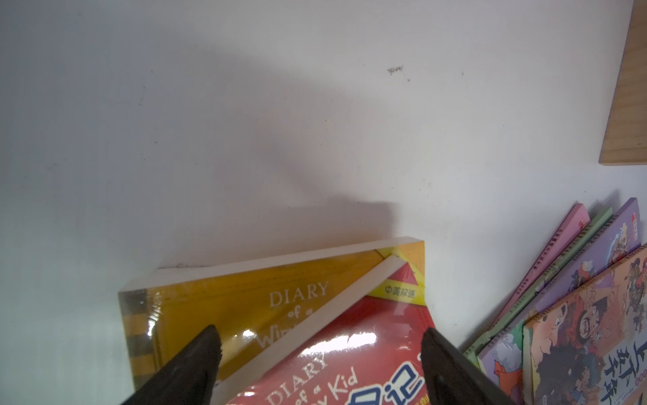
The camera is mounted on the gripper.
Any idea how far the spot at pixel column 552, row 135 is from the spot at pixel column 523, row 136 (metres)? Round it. ~0.04 m
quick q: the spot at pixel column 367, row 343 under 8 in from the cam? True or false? true
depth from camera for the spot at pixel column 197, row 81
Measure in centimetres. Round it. ~11 cm
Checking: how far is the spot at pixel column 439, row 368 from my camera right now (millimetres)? ~80 mm
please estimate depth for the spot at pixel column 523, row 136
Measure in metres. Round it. ~0.18 m
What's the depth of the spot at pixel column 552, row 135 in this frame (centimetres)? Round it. ~19 cm
